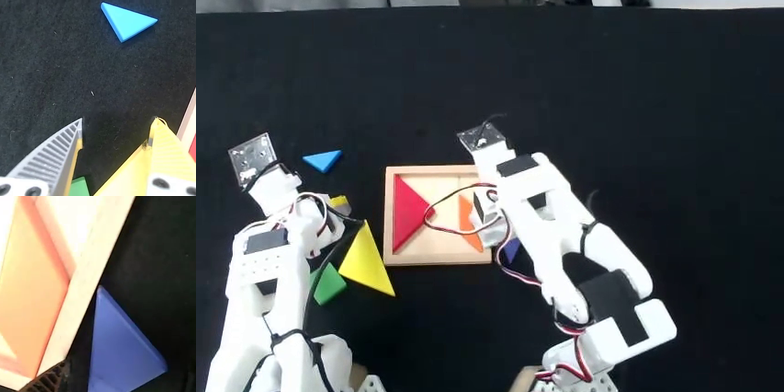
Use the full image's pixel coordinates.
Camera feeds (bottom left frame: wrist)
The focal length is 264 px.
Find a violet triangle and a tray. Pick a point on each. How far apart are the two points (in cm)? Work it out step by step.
Violet triangle: pixel (117, 351), depth ≈ 12.1 cm
Tray: pixel (96, 272), depth ≈ 10.2 cm
Difference across the image ≈ 3.3 cm
Depth difference = 12.1 − 10.2 = 1.9 cm
Straight-line distance = √(difference across the image² + depth difference²) = √(3.3² + 1.9²) = 3.8 cm
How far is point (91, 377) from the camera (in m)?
0.129
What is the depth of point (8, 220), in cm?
9.7
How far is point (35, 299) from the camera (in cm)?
10.8
